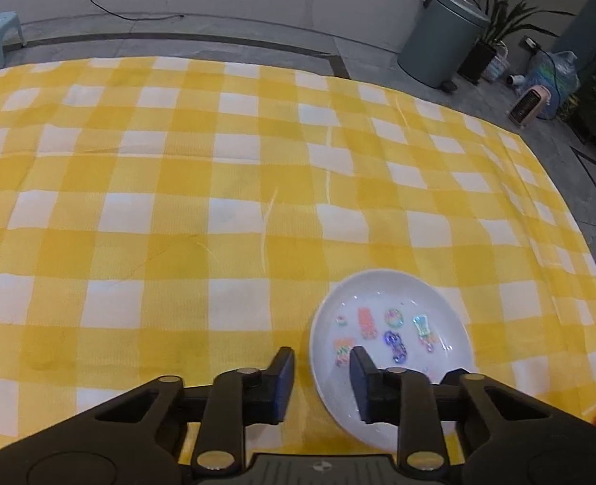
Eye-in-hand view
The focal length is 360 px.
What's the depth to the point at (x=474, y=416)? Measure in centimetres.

That's 7.3 cm.

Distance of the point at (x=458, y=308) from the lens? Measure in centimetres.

21.4 cm, roughly.

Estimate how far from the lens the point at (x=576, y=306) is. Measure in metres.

Looks like 0.258 m.

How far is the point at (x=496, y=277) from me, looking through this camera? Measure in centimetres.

Around 23.0 cm.

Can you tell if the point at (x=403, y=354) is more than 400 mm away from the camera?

No.

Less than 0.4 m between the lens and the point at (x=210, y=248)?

Yes.

